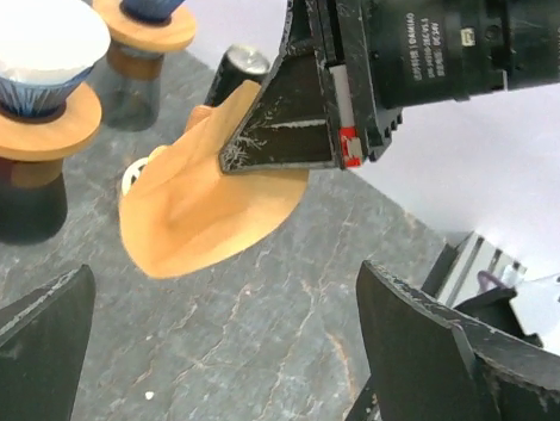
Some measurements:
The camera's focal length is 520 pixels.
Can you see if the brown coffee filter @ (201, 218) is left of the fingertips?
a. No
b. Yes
b
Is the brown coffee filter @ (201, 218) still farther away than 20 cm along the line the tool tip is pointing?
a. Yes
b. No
b
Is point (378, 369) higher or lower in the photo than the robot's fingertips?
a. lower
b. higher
a
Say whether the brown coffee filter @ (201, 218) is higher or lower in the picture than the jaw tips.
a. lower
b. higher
b
